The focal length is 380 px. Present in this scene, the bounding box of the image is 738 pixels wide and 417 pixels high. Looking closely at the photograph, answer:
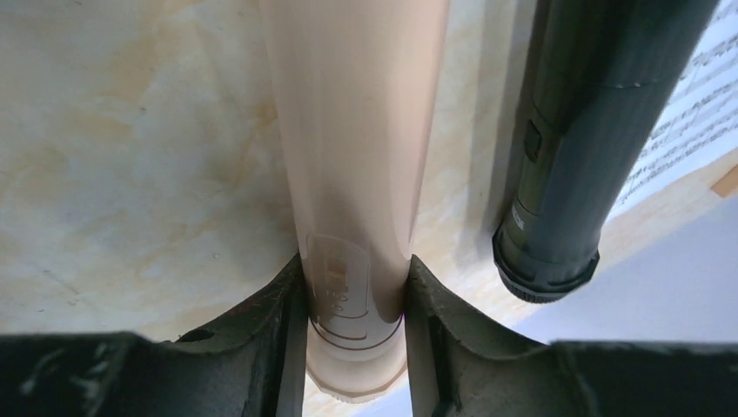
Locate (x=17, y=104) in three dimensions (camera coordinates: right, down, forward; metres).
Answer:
(-0.066, -0.020, 0.070)

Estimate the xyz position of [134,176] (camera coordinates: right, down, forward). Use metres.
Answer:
(-0.057, -0.008, 0.091)

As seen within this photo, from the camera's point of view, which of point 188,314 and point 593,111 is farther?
point 188,314

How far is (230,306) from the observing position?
0.500 ft

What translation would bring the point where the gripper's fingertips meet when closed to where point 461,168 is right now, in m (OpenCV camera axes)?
(0.041, -0.038, 0.001)

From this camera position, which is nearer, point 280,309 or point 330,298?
point 280,309

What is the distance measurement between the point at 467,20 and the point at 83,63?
88 millimetres

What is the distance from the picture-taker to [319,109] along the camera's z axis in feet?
0.251

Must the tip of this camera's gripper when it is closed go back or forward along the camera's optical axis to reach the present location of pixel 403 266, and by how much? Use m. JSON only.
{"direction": "back", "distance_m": 0.030}

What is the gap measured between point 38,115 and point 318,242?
0.065m

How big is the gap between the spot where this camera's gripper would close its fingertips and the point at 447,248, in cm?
7.1

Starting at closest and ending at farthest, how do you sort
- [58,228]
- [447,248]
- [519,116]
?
1. [58,228]
2. [519,116]
3. [447,248]

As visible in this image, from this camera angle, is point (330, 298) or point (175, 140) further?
point (330, 298)

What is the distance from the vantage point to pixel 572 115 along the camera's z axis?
10.7 cm

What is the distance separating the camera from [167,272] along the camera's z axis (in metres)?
0.122

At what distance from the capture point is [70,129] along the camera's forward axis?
0.251 feet

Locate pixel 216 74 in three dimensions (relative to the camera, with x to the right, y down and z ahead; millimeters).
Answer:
(-33, -30, 81)

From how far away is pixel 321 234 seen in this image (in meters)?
0.101

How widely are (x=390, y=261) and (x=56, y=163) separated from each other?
3.30 inches

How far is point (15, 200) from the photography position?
8.3 cm

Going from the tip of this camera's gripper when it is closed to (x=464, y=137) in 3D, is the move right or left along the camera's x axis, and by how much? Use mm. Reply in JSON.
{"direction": "right", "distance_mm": 38}

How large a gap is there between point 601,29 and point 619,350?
0.080 m

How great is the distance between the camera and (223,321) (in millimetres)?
83

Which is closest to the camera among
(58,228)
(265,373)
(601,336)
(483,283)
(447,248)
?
(265,373)

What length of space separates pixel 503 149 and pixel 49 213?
0.486ft

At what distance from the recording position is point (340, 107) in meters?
0.075
